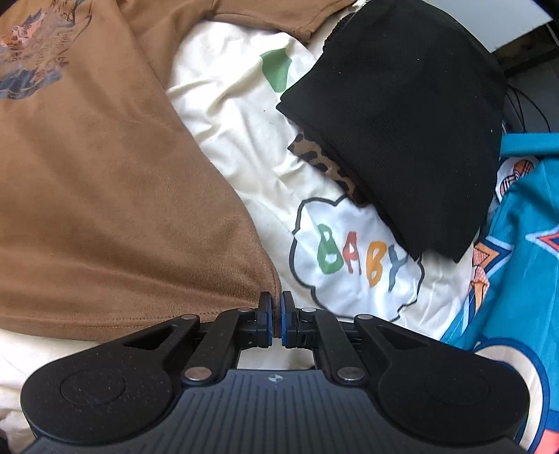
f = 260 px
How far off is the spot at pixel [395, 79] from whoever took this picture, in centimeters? 18.1 cm.
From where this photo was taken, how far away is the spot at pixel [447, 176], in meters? 0.215 m.
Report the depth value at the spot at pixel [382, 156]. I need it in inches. 8.0 in.
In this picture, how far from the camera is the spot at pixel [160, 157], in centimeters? 16.3 cm.
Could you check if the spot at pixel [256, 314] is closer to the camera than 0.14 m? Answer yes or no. Yes.
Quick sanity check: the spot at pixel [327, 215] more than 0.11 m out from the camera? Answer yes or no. Yes.
